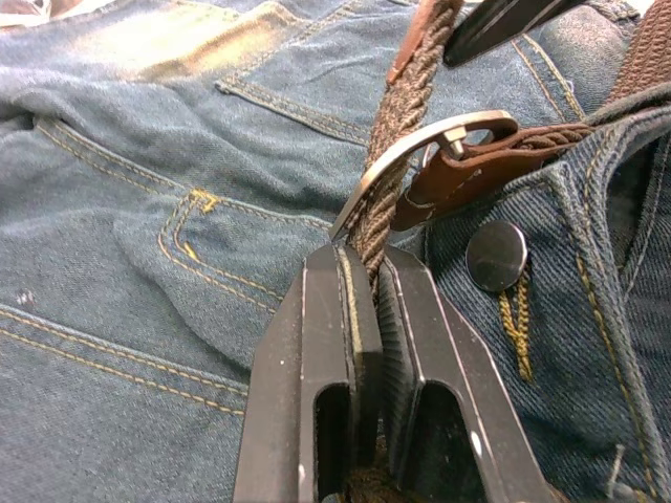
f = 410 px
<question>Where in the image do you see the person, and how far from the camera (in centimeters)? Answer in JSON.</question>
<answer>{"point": null, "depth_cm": null}</answer>
<question>How far is the silver buckle at pixel (418, 146) from me, looking through this camera (centimeters)? A rough figure will do. Answer in JSON.</question>
<answer>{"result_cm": 9}</answer>
<question>How far into the scene is the braided belt at pixel (404, 106), counting from the camera (centimeters)? A rough figure will do. Answer in JSON.</question>
<answer>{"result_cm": 9}</answer>
